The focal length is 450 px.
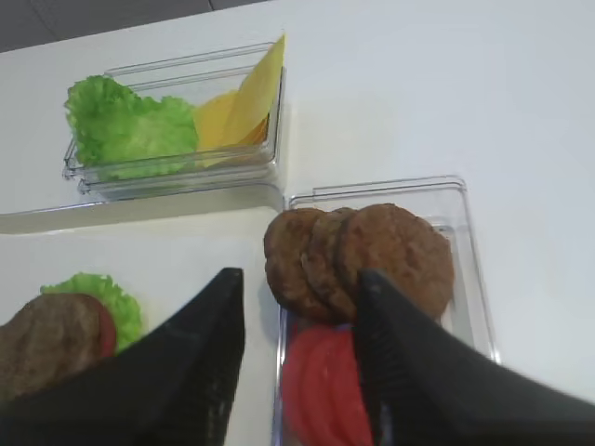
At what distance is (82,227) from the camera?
1.512ft

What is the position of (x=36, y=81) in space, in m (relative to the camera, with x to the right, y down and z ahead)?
(-0.367, -0.178, 0.638)

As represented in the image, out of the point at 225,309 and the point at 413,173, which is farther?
the point at 413,173

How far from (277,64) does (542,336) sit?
11.96 inches

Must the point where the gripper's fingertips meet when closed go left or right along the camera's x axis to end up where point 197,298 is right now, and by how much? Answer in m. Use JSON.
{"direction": "left", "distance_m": 0.022}

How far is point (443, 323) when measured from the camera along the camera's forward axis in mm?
326

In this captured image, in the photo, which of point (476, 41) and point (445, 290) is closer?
point (445, 290)

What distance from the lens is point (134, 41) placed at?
63.8 cm

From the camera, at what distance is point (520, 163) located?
389mm

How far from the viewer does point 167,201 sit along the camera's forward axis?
42.8cm

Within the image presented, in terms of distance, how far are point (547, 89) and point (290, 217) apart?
11.10 inches

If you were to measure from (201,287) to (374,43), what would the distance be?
0.334 meters

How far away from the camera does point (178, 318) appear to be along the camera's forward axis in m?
0.089

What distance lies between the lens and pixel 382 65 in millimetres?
496

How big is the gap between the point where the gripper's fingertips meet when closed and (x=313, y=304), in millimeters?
188

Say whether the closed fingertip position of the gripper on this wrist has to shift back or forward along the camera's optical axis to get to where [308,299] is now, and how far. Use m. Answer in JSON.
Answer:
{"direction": "forward", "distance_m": 0.183}

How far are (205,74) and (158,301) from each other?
0.286 m

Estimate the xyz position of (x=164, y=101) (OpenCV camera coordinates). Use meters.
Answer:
(-0.146, -0.115, 0.489)

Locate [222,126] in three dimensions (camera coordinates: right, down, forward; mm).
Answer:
(-75, -80, 441)

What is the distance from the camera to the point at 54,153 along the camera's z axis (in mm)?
538

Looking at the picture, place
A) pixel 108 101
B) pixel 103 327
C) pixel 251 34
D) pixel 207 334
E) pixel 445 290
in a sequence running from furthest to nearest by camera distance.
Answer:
pixel 251 34
pixel 108 101
pixel 103 327
pixel 445 290
pixel 207 334

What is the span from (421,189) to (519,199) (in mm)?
88

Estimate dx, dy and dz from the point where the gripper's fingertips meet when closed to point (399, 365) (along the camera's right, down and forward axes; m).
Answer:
(0.017, 0.000, -0.048)

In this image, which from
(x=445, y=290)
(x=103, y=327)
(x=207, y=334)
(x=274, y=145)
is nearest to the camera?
(x=207, y=334)

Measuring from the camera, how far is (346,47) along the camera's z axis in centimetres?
52.7

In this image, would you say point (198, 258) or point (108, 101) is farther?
point (108, 101)

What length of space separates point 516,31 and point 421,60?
10.1cm
